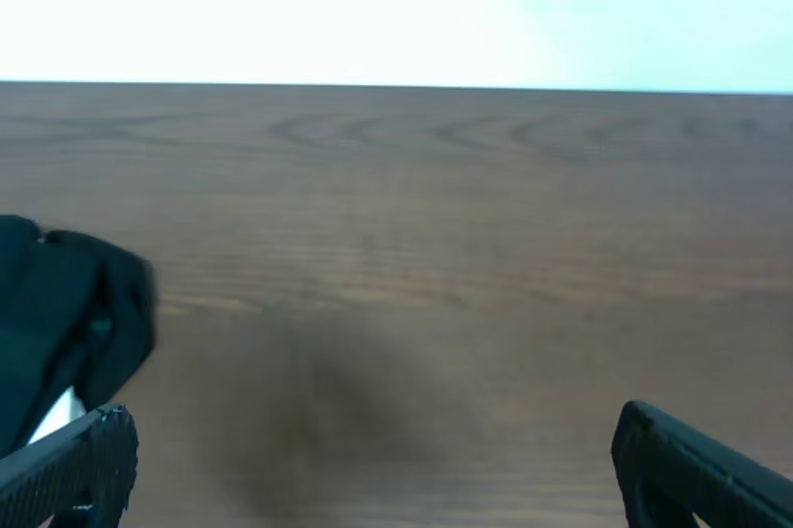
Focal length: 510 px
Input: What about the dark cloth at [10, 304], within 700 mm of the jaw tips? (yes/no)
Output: yes
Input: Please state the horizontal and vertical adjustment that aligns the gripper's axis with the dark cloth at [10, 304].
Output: left by 218 mm; down by 92 mm
